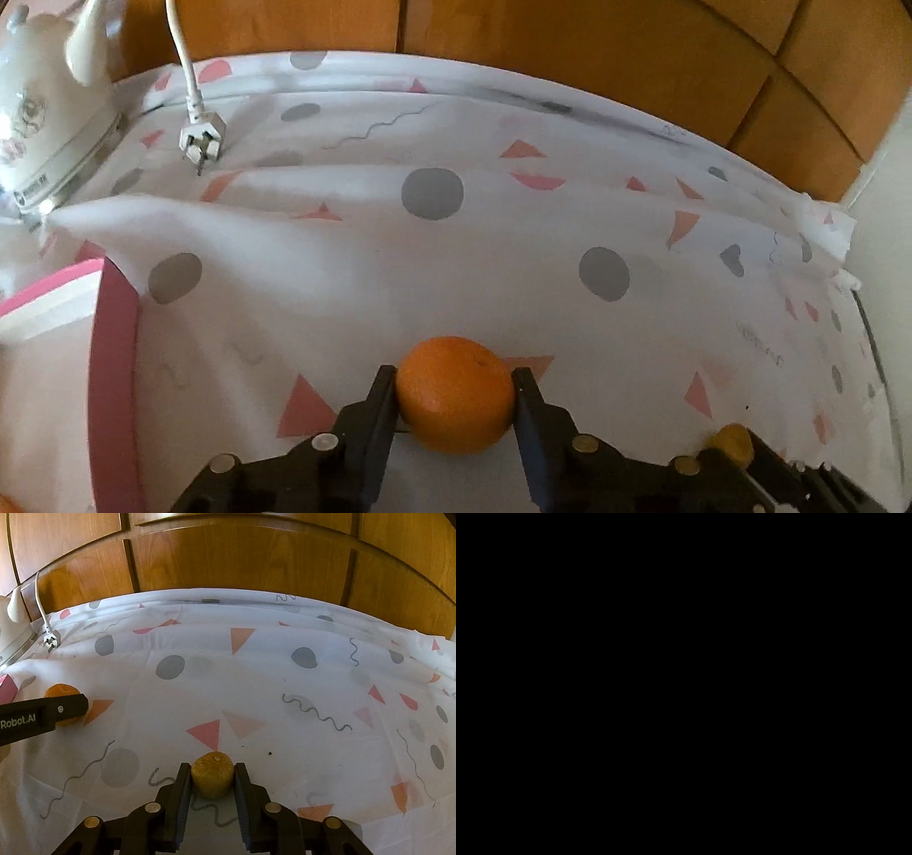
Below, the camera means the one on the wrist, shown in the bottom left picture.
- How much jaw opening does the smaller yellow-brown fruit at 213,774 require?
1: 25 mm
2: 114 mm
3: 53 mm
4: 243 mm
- 1
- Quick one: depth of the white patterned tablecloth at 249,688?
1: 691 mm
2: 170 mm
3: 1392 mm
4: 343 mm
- 2
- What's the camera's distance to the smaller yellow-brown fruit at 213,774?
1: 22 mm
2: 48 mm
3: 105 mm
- 3
